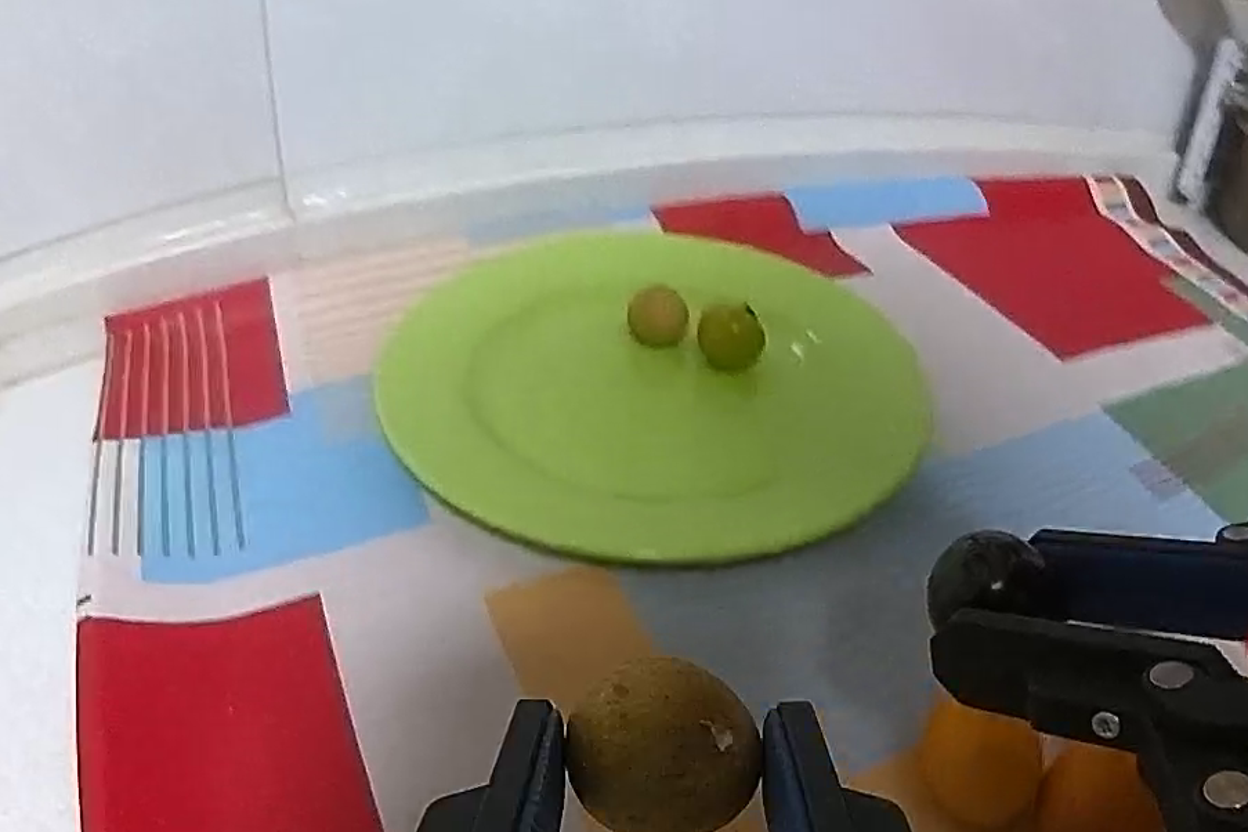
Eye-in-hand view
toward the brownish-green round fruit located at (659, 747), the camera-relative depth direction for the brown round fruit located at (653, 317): closer
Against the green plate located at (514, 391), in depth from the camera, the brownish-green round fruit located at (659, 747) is closer.
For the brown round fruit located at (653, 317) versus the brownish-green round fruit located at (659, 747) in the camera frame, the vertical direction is up.
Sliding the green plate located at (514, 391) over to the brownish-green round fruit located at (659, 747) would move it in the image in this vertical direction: down.
